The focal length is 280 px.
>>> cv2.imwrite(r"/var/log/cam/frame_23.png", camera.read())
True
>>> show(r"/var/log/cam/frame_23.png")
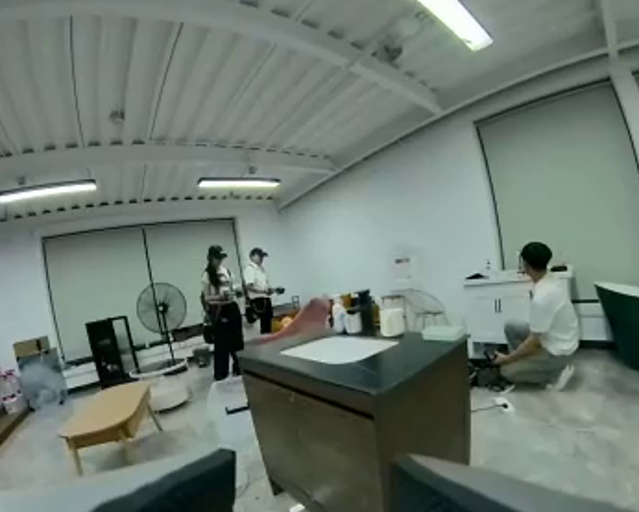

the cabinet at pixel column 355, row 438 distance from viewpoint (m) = 0.57
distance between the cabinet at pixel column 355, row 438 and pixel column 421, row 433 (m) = 0.18
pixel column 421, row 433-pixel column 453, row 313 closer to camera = pixel column 421, row 433
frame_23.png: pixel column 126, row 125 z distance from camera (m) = 2.40
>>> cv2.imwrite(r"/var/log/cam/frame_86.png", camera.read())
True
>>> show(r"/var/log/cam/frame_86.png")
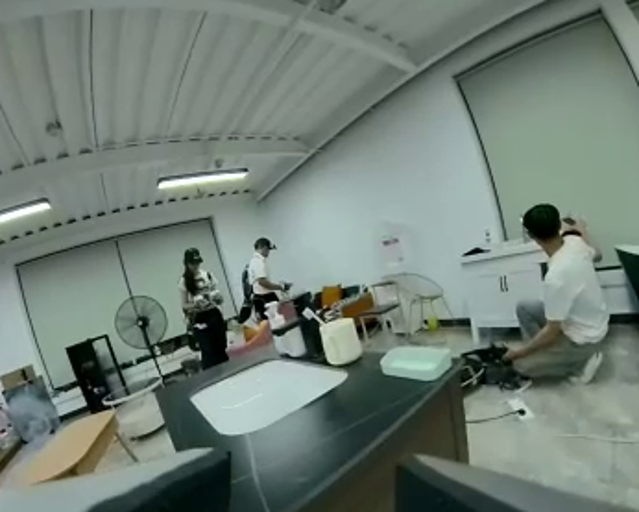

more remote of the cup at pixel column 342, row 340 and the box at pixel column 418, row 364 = cup
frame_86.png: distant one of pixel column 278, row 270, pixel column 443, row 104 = pixel column 278, row 270
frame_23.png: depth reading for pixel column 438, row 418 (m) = 0.64
